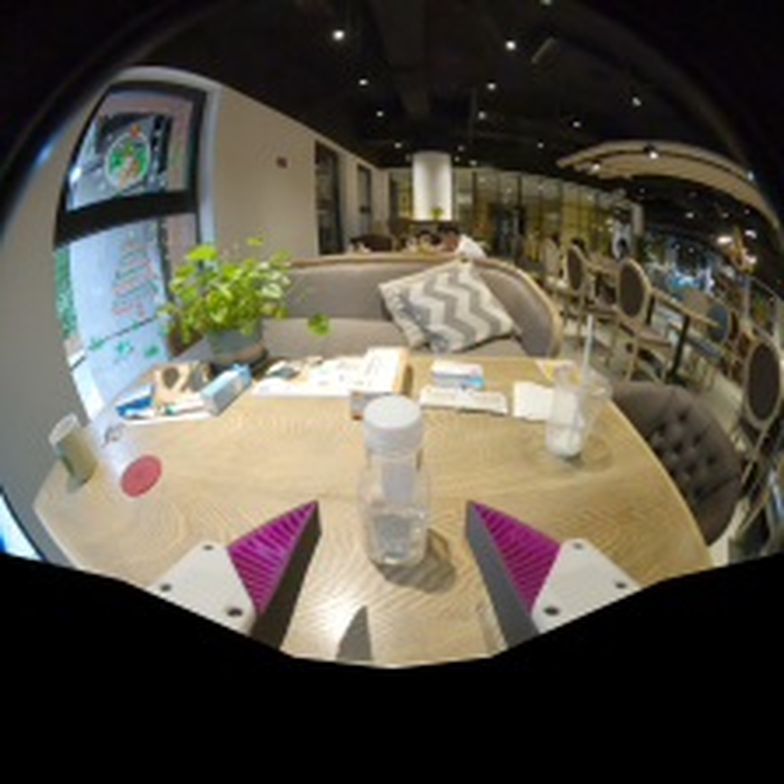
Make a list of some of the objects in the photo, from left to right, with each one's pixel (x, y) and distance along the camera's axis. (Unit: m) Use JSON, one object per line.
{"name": "green potted plant", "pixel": [229, 299], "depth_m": 0.493}
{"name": "blue and white box", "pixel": [229, 386], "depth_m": 0.502}
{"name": "gray sofa", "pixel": [344, 288], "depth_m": 1.495}
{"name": "clear plastic bottle", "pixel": [393, 488], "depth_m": 0.207}
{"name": "blue and white box", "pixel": [442, 372], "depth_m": 0.547}
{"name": "gray chevron pillow", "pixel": [456, 309], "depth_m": 1.218}
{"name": "clear drinking glass", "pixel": [575, 407], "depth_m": 0.334}

